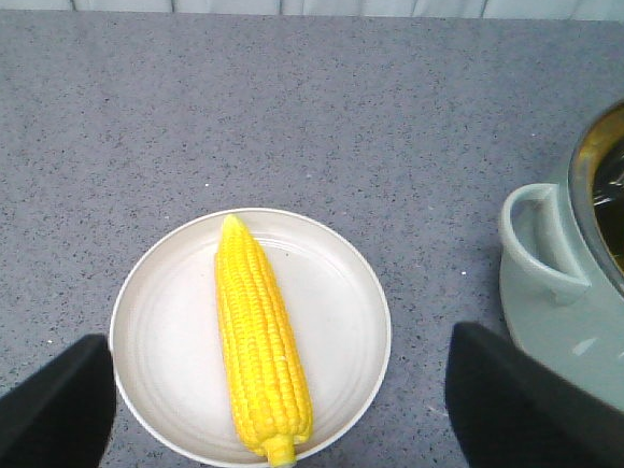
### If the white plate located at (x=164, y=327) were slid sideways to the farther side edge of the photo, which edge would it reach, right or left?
right

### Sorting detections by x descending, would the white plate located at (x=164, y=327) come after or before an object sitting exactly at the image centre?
after

